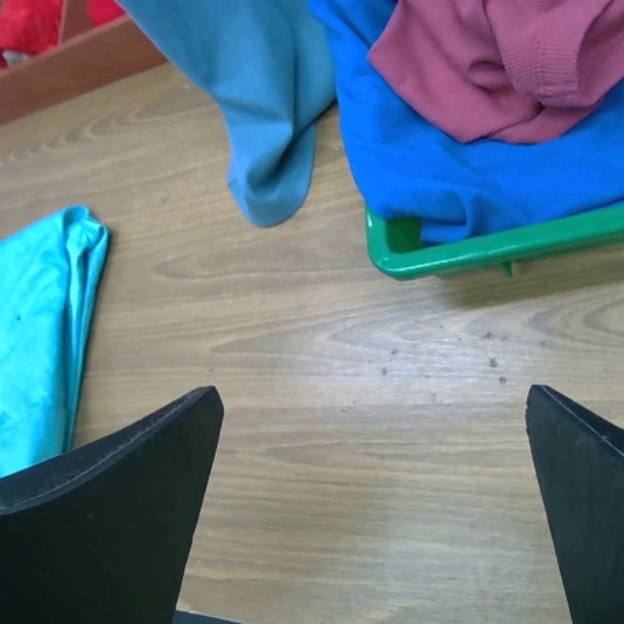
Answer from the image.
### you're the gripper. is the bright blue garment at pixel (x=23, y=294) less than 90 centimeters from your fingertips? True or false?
True.

